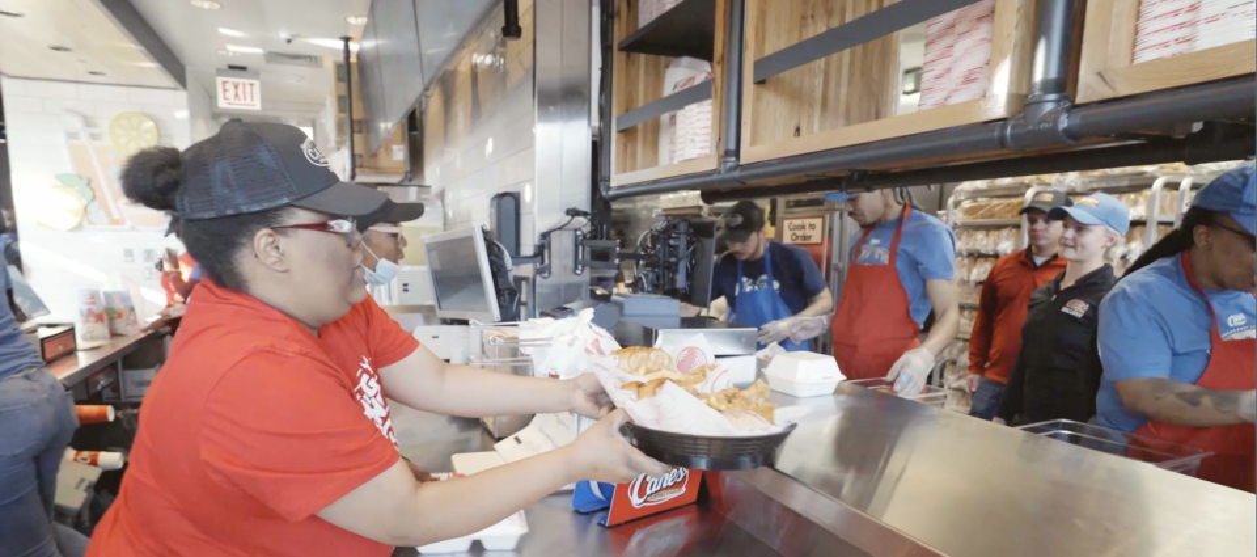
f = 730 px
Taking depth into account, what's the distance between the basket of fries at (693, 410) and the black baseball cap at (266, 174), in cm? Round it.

63 cm

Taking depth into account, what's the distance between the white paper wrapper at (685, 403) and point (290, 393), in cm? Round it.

48 cm

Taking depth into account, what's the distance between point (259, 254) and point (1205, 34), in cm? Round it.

118 cm

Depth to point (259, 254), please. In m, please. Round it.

0.96 m

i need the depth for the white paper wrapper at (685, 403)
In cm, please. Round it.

94 cm

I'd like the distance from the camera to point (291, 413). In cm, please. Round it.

85 cm

